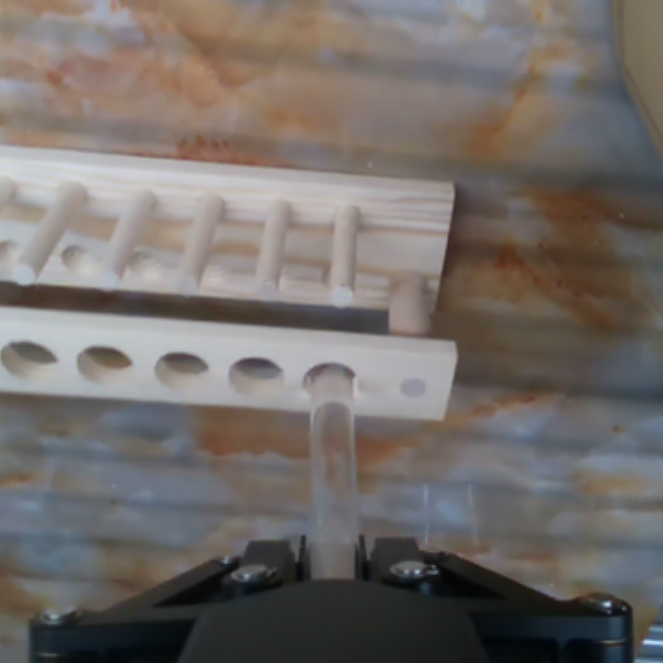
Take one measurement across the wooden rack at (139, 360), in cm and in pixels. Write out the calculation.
Real span ~ 10.1 cm
Opposite edges: (135, 399), (152, 158)
Apparent span = sqrt((152 - 135)**2 + (399 - 158)**2) = 242 px
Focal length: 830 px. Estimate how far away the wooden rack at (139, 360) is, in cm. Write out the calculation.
Distance from the camera = focal length * real span / apparent span = 830 * 10.1 / 242 = 34.6 cm
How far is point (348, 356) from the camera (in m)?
0.32
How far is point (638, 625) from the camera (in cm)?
55.9
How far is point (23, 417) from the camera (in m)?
0.45
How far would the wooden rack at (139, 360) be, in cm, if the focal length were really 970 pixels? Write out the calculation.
Distance from the camera = focal length * real span / apparent span = 970 * 10.1 / 242 = 40.5 cm
